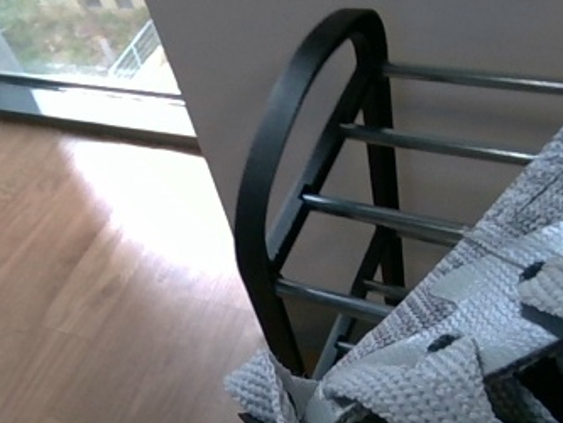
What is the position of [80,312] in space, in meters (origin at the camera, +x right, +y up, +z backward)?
(-0.335, -0.167, -1.095)

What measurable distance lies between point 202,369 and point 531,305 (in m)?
0.93

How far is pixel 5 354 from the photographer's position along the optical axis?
1054 millimetres

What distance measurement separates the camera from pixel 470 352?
7.8cm

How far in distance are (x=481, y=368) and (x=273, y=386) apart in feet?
0.08

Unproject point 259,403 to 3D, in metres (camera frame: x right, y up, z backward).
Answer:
(-0.003, -0.023, -0.078)

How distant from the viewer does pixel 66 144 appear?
1.42 m

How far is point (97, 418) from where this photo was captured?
94.5 centimetres

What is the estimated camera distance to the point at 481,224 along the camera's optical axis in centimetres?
12.1

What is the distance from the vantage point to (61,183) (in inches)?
52.62

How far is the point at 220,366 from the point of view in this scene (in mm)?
977

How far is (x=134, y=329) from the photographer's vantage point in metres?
1.05

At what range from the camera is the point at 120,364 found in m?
1.01

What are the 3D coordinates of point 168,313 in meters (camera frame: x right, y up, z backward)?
(-0.182, -0.164, -1.065)

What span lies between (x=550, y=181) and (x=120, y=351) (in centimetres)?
97.1
